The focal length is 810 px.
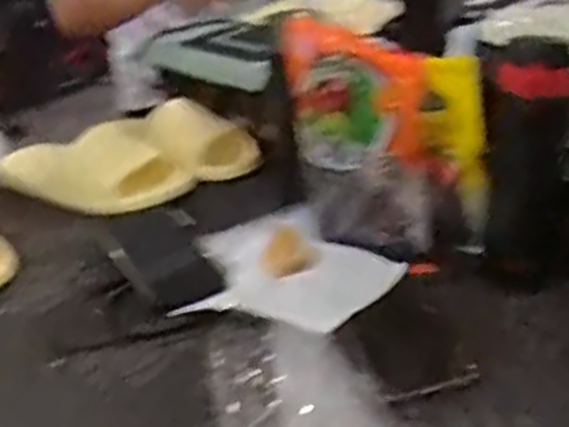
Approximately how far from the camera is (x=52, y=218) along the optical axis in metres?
0.943

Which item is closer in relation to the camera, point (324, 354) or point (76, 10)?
point (324, 354)

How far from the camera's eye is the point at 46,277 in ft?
2.688

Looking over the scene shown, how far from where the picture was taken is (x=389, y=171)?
71.9 cm

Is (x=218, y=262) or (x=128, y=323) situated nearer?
(x=128, y=323)

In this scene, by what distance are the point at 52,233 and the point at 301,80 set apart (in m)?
0.328

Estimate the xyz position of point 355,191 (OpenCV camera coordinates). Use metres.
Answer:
(0.067, -0.020, 0.757)

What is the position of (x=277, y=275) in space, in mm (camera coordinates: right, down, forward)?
(-6, 55, 723)

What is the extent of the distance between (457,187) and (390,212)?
0.068 metres

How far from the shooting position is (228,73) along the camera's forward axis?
1015 mm

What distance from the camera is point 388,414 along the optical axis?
1.905ft

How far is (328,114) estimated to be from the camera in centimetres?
74.2

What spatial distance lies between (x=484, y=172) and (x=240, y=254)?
0.799 ft

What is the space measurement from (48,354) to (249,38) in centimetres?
56.1

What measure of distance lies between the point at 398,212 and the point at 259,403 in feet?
0.799

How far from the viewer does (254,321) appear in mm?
661

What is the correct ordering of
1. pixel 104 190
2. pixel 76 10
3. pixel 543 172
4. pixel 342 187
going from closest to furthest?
pixel 543 172, pixel 342 187, pixel 104 190, pixel 76 10

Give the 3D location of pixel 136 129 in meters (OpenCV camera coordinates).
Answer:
(-0.180, -0.102, 1.016)

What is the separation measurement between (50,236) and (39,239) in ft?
0.045

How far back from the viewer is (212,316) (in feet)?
2.244

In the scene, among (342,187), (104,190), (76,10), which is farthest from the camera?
(76,10)

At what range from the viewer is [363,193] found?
29.64 inches
